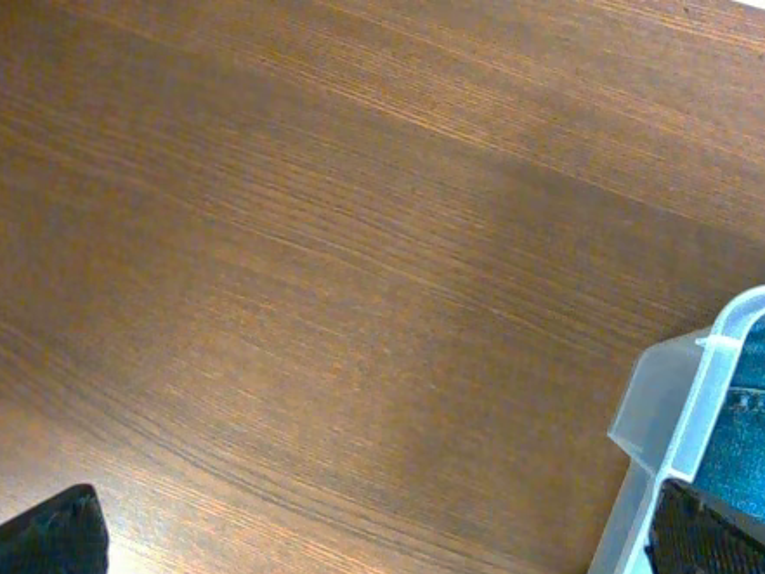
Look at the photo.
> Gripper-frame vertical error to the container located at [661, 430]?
7.9cm down
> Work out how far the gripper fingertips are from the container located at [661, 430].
Approximately 19.0cm
